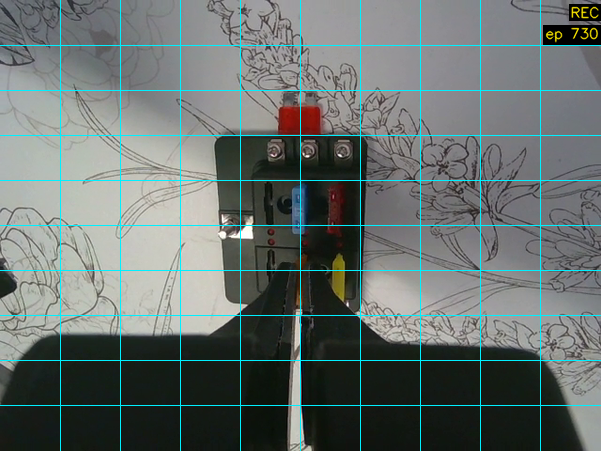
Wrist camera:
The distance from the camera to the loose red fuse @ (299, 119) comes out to seventeen centimetres.
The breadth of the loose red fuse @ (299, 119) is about two centimetres.
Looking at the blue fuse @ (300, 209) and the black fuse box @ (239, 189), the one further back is the black fuse box.
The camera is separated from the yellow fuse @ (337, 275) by sixteen centimetres.
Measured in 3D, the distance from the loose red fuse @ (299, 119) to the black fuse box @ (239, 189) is four centimetres.
